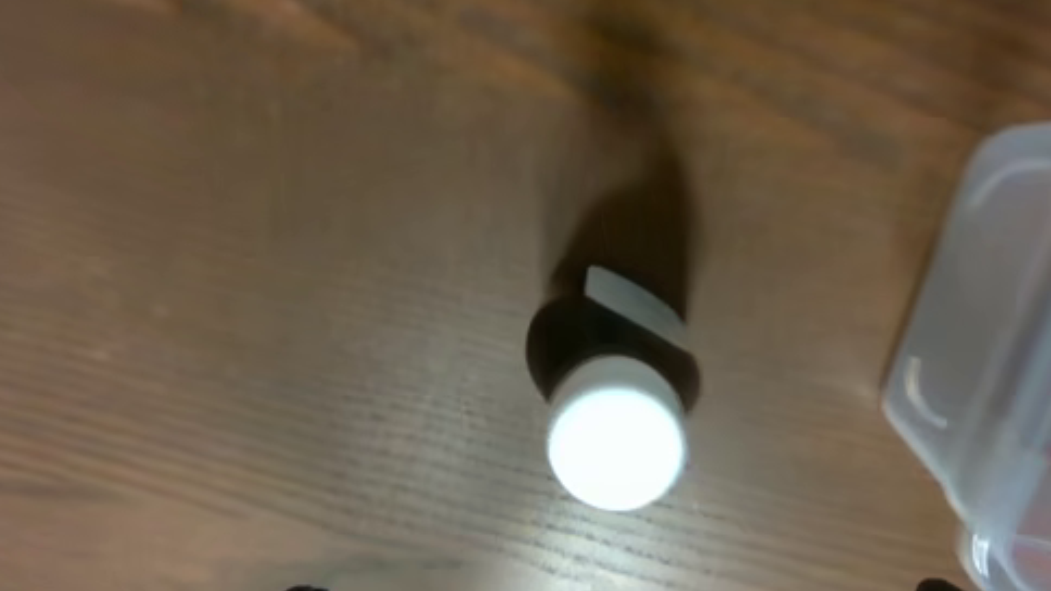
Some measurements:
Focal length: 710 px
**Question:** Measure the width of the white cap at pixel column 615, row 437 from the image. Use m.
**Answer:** About 0.028 metres.

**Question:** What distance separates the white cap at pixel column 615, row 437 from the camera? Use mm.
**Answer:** About 149 millimetres.

